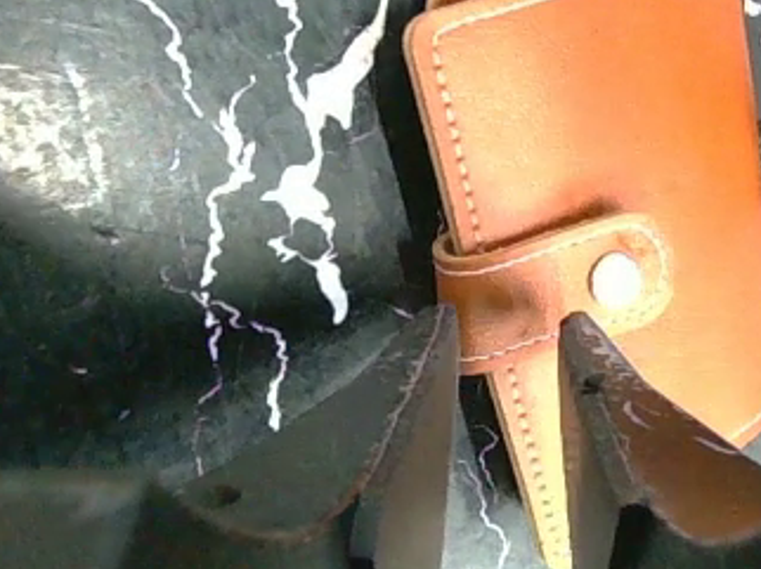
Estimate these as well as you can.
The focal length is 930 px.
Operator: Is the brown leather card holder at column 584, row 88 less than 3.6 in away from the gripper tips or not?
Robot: Yes
